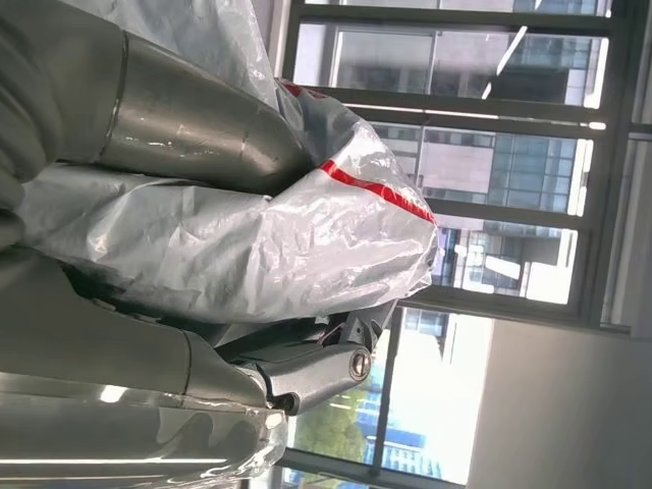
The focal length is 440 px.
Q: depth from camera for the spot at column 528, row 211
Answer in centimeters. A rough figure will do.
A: 251cm.
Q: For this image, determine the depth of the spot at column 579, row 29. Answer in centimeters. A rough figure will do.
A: 245cm.
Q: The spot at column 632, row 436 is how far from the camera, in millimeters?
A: 2227mm.
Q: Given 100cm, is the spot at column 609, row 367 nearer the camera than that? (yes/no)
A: No.
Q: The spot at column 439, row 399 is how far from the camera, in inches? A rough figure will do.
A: 99in.
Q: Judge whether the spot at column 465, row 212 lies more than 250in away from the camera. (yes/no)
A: No.
